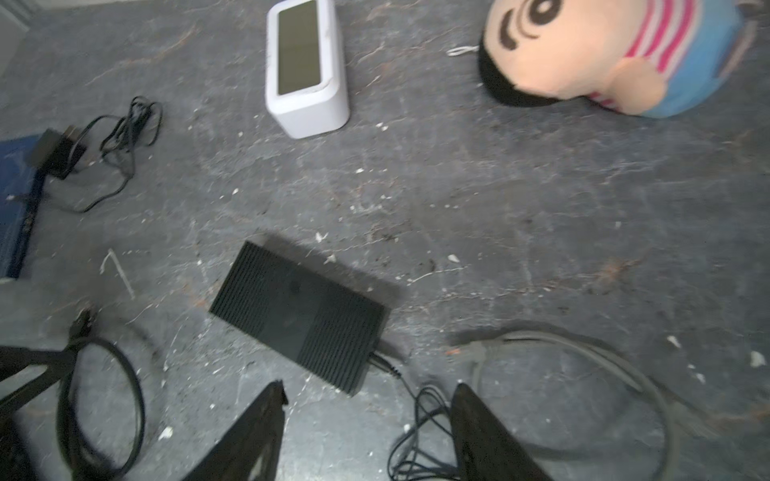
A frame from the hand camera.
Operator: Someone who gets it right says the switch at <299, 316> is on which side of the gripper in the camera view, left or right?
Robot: left
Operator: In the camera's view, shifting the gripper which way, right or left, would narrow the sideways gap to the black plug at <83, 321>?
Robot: left
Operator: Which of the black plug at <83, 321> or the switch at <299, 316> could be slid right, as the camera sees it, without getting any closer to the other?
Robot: the switch
